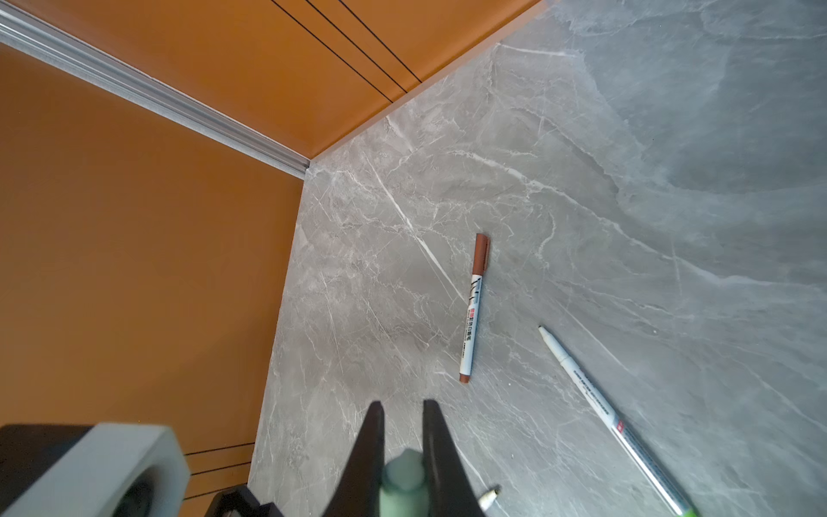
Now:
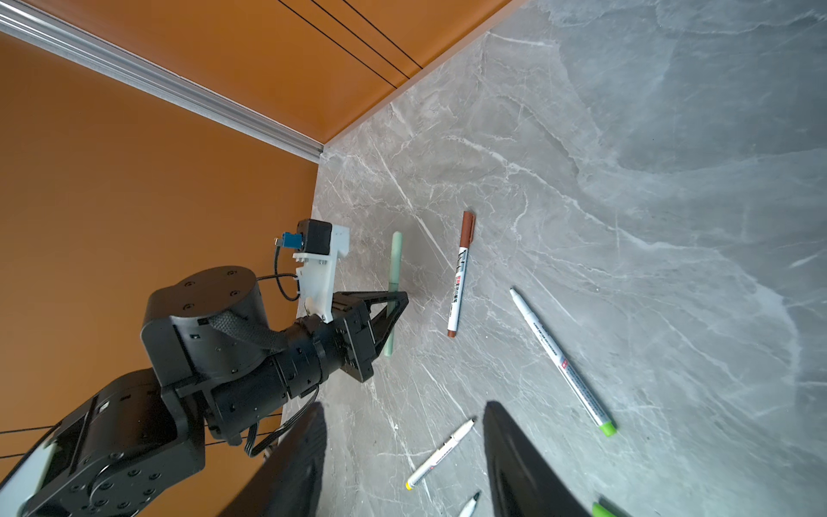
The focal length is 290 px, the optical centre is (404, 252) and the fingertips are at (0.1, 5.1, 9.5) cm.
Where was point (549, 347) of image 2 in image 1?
[597, 402]
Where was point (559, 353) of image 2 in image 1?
[611, 411]
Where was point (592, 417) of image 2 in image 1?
[664, 500]
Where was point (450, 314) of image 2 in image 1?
[463, 354]
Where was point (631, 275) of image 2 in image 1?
[700, 316]
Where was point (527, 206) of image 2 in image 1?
[555, 229]
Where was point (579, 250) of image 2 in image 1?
[626, 282]
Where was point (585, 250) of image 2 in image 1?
[634, 282]
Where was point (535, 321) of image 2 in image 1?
[575, 369]
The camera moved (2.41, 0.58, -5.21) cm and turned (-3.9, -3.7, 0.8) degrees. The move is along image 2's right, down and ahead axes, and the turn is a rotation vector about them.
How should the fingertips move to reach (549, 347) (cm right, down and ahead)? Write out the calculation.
Match in image 1: (597, 402)
Lens distortion: small
Corrected for the turn = (597, 402) rotated by (3.9, 3.7, -0.8) degrees = (620, 381)
Disparity in x = 620 - 549 = 71 px
Pixels from centre = 620 - 404 = 216 px
Depth = (focal length * move right - pixels from centre * move ahead) / disparity = (290 * 2.41 - 216 * (-5.21)) / 71 = (698.9 - (-1125.36)) / 71 = 1824.26 / 71 = 25.7 cm
Right of the camera: about 12.9 cm
Down from the camera: about 7.9 cm
Offset = (right, down, depth) - fingertips = (12.9, 7.9, 25.7) - (0.1, 5.1, 9.5) = (12.8, 2.8, 16.2) cm
Between the fingers? no
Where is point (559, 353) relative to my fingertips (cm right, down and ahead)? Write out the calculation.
Match in image 1: (611, 411)
Lens distortion: small
Corrected for the turn = (611, 411) rotated by (3.9, 3.7, -0.8) degrees = (635, 390)
Disparity in x = 635 - 559 = 76 px
Pixels from centre = 635 - 404 = 231 px
Depth = (focal length * move right - pixels from centre * move ahead) / disparity = (290 * 2.41 - 231 * (-5.21)) / 76 = (698.9 - (-1203.51)) / 76 = 1902.41 / 76 = 25.0 cm
Right of the camera: about 13.5 cm
Down from the camera: about 8.1 cm
Offset = (right, down, depth) - fingertips = (13.5, 8.1, 25.0) - (0.1, 5.1, 9.5) = (13.4, 3.0, 15.5) cm
Between the fingers? no
